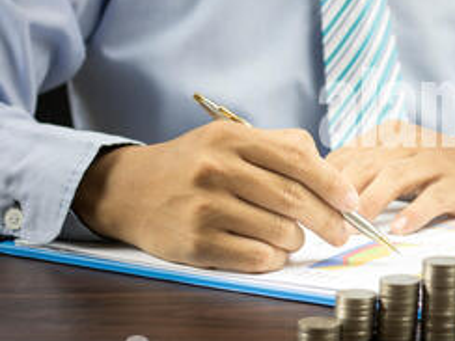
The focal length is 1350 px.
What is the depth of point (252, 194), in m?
0.641
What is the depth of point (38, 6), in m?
0.827
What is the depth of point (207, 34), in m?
0.875
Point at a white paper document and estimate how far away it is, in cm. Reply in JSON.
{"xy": [383, 261], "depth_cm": 64.5}
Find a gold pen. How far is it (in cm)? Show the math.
Position in the image: (347, 217)
Endpoints: (196, 92), (398, 252)
Apparent span = sqrt((398 - 196)^2 + (252 - 92)^2) = 258 px
Actual span: about 12.4 cm
Distance from the camera = focal length * actual span / apparent span = 1350 * 12.4 / 258 = 64.9 cm
